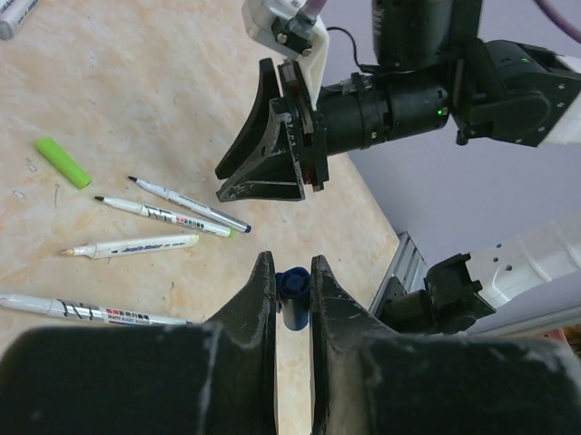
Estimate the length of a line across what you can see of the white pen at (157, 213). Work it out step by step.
Physical size ≈ 13.4 cm
Edges: (94, 197), (234, 234)
Apparent size = √((234 − 94)² + (234 − 197)²) = 145 px
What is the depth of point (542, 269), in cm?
42.2
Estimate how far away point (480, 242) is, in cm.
76.2
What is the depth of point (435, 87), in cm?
27.3
